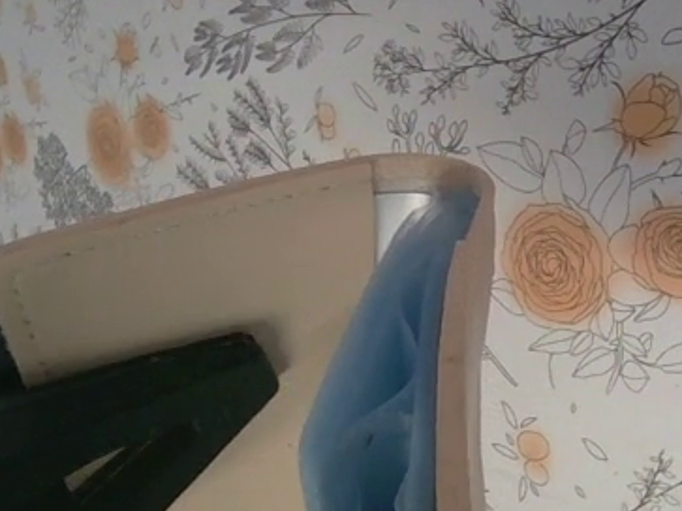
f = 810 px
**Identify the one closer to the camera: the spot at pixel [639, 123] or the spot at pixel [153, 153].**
spot at pixel [639, 123]

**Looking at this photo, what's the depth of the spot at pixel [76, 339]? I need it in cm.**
13

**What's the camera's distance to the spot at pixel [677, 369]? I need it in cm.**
22

